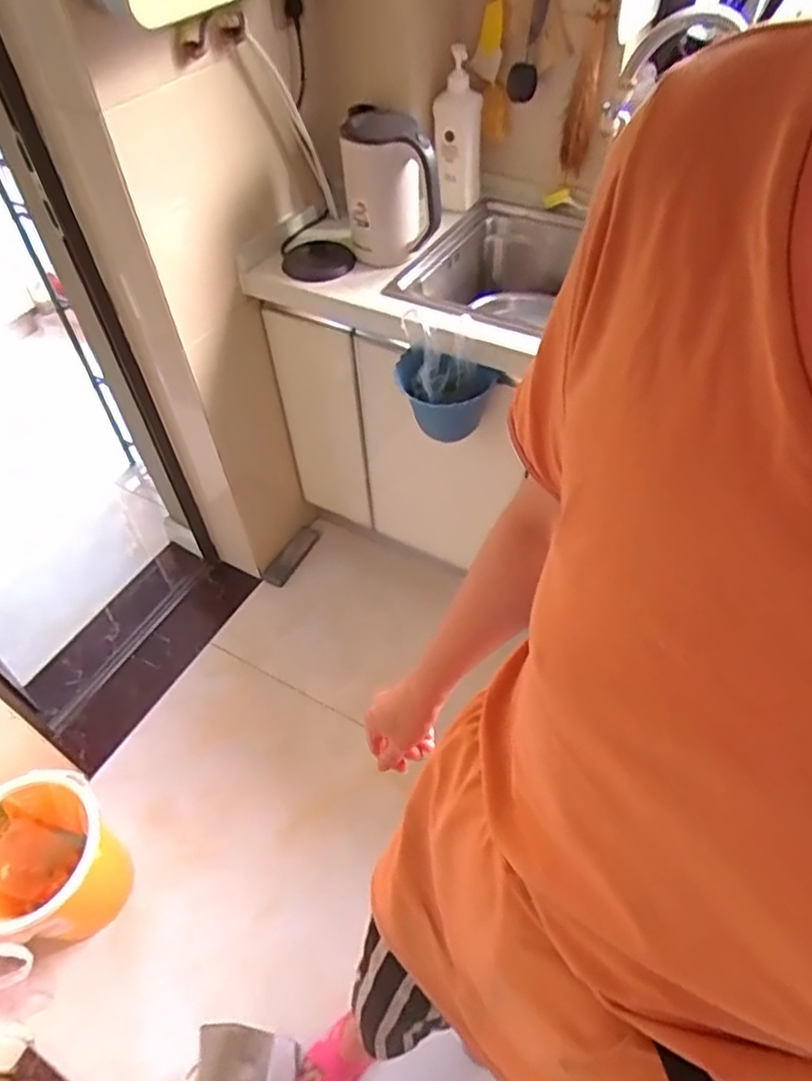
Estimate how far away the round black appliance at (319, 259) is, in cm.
127.8
